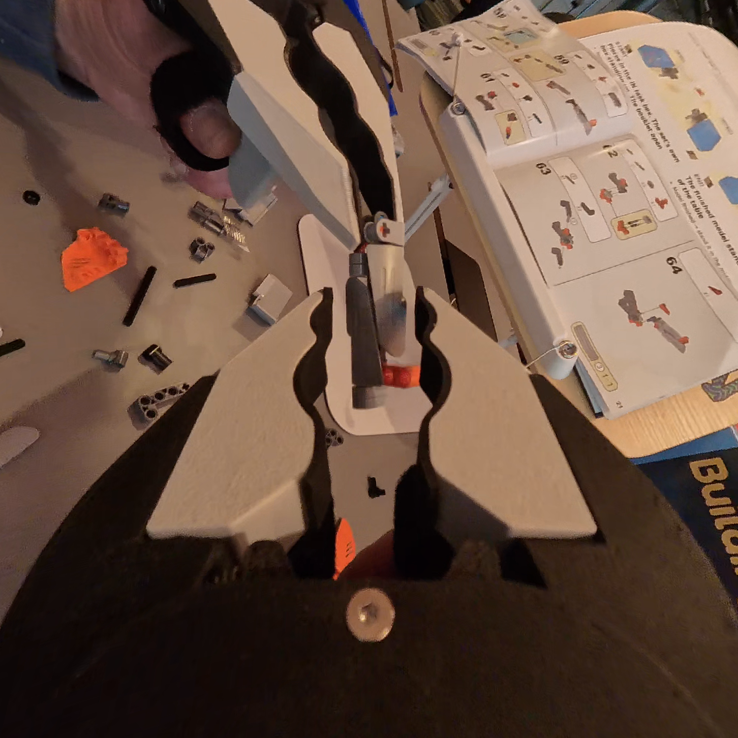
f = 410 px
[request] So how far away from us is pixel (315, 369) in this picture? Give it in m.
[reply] 0.10
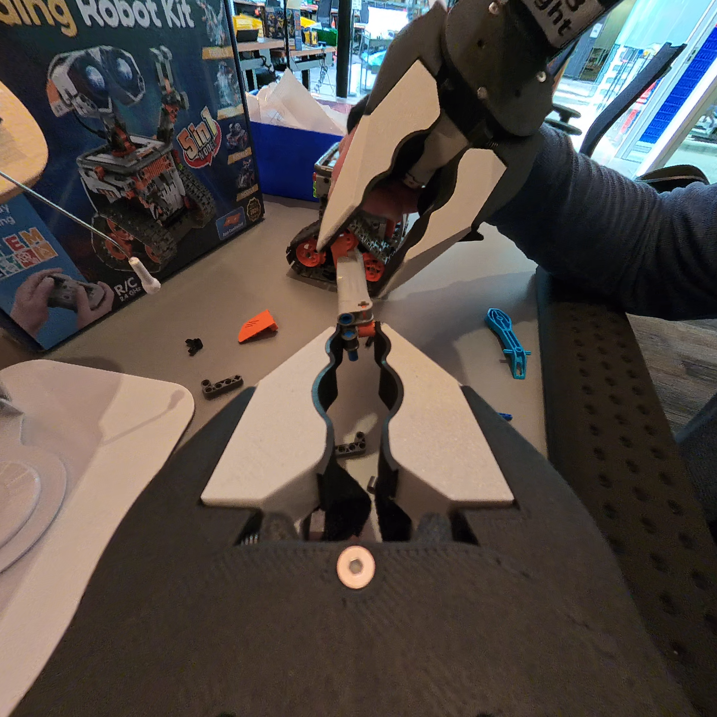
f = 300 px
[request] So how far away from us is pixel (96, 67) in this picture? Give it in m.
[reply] 0.23
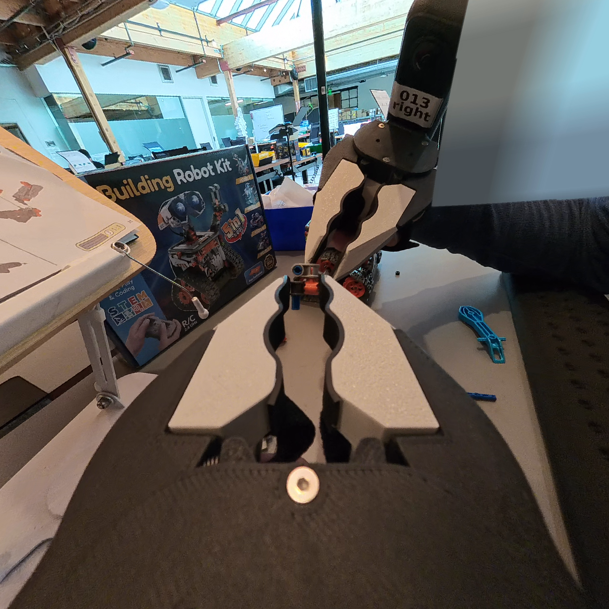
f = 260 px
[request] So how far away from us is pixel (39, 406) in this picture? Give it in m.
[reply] 0.32
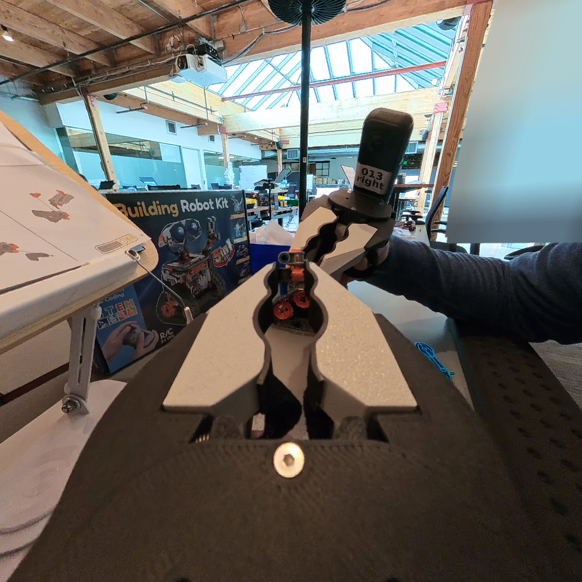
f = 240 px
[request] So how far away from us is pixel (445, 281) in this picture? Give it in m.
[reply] 0.35
